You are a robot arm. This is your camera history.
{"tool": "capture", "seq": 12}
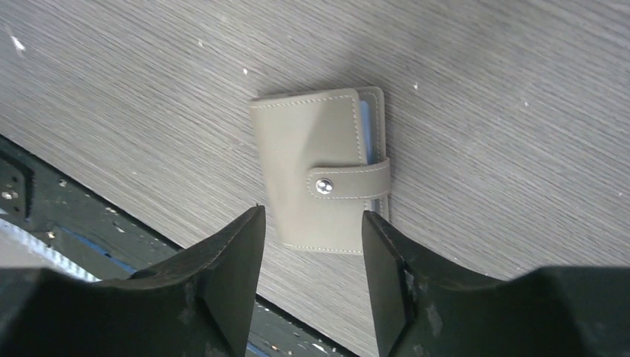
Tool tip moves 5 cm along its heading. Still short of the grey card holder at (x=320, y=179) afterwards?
no
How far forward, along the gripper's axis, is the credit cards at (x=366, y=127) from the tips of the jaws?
4.8 cm
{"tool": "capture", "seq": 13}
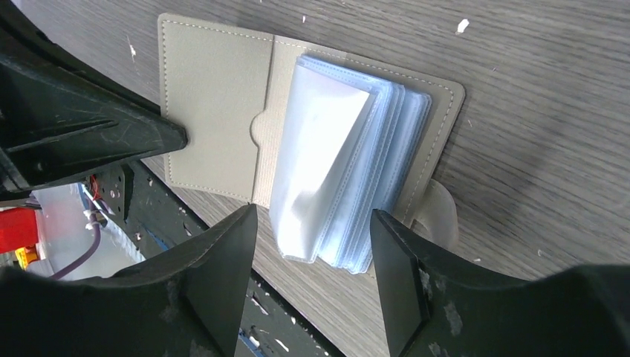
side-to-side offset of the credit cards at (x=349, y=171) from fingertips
right by 1.8 cm
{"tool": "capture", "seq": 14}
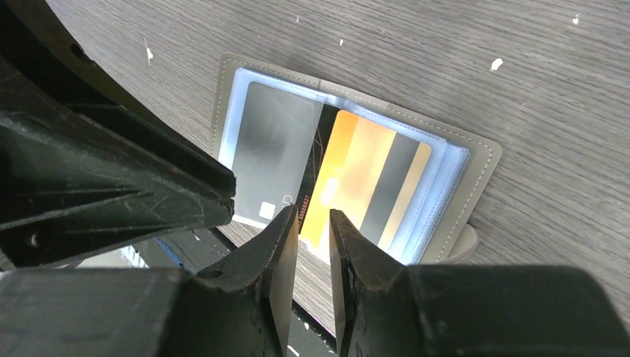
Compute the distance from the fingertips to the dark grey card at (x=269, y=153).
6.0 cm
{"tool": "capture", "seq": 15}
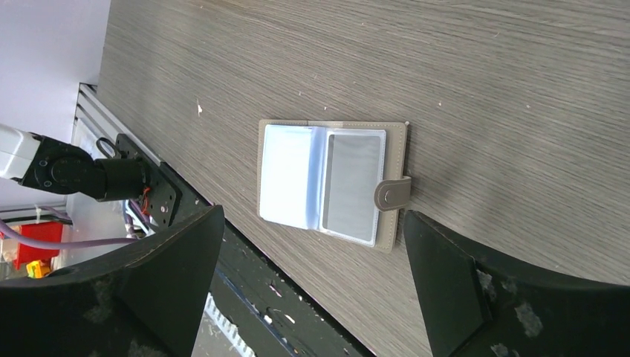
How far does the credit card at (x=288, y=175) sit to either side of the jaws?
left by 2.5 cm
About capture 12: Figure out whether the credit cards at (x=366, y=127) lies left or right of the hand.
right
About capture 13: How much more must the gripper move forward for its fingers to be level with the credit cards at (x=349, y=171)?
1.4 cm
